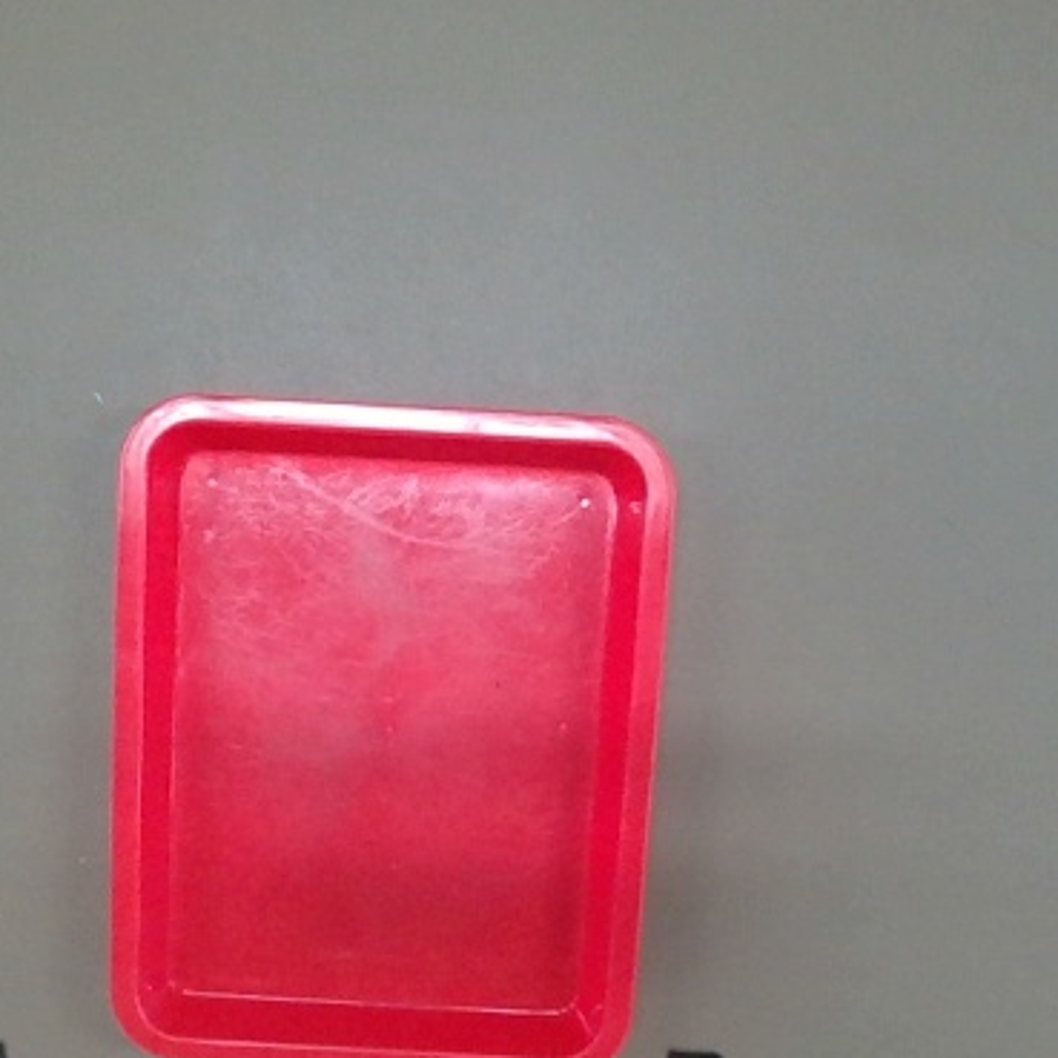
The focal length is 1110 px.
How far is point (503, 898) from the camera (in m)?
0.58
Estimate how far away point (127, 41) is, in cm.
53.2
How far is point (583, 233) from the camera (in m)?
0.54
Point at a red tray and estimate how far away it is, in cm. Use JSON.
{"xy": [150, 738], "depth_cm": 55.4}
